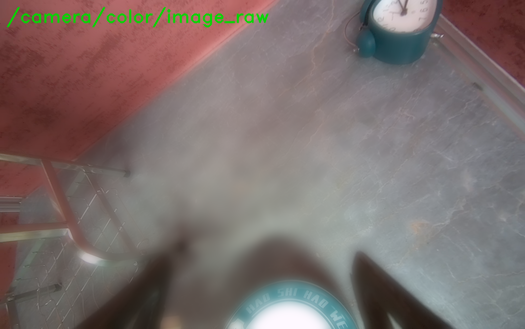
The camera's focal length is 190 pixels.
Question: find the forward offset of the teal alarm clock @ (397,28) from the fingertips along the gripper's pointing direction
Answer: 21.4 centimeters.

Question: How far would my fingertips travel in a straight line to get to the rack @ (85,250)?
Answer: 26.1 centimeters.

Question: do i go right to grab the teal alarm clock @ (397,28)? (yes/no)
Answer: Yes.

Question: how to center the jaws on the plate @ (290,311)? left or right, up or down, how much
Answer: 4.1 centimeters right, 18.5 centimeters down.

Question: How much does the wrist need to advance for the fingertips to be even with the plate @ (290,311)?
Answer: 7.1 centimeters.

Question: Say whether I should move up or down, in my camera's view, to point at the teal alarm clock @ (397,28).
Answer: Up.

